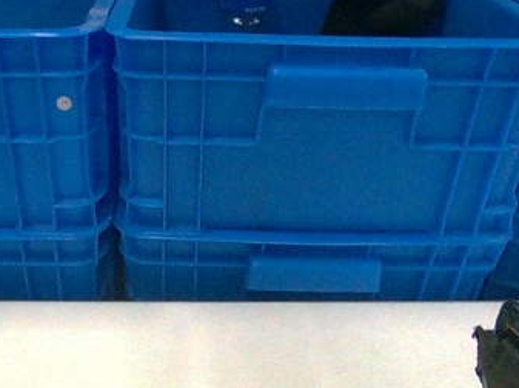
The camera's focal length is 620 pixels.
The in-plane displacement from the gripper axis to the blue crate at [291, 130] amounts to 2.9 inches right and 4.4 inches down.
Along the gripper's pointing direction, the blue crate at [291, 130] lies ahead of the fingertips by 12.6 inches.
